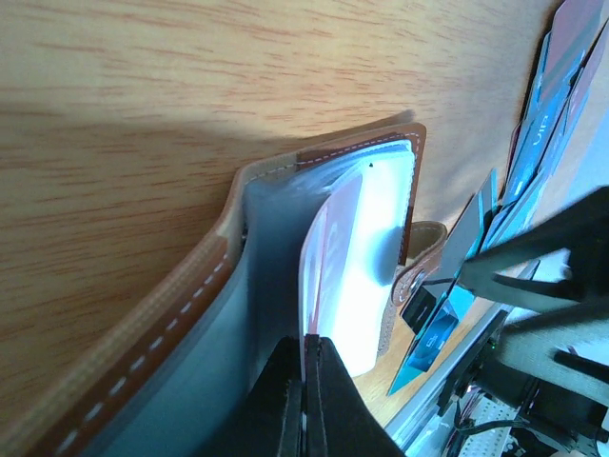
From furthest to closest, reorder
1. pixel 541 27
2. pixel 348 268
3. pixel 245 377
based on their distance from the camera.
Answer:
pixel 541 27 > pixel 348 268 > pixel 245 377

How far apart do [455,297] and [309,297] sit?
0.701 ft

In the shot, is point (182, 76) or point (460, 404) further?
point (460, 404)

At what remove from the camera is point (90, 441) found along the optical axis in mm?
69

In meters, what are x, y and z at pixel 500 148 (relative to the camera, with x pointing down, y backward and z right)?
(-0.046, -0.221, 0.119)

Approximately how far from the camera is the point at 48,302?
0.062 metres

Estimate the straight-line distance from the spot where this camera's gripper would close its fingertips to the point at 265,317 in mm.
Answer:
14

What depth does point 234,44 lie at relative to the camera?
6.8cm

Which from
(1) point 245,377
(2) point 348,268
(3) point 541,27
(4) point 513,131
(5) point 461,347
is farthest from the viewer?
(5) point 461,347

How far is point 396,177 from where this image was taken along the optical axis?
0.385 ft

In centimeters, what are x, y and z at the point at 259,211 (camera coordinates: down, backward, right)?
(-0.3, -8.3, -0.9)

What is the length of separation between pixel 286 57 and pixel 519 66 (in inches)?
6.46

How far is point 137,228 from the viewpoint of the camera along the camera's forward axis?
0.224 ft

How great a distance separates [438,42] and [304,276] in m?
0.090

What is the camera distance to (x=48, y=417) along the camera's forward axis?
6.6 cm

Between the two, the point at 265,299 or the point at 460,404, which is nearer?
the point at 265,299

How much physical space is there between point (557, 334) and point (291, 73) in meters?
0.118

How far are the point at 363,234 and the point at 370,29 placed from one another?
58 millimetres

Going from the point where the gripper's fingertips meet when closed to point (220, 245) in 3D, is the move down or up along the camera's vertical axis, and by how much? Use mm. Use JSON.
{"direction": "up", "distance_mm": 30}

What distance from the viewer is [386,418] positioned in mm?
290

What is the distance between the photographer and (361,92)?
0.332 feet

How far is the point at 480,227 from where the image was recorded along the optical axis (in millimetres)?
253

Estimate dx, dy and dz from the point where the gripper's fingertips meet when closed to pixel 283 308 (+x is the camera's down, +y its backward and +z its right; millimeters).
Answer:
(-12, -3, -5)

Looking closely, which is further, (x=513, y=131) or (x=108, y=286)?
(x=513, y=131)

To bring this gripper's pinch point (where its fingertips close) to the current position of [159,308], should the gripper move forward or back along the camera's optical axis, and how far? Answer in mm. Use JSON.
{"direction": "back", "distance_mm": 20}

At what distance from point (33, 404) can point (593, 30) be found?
36.0 centimetres

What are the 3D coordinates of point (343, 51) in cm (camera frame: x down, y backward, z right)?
(-4.2, -9.0, 1.0)
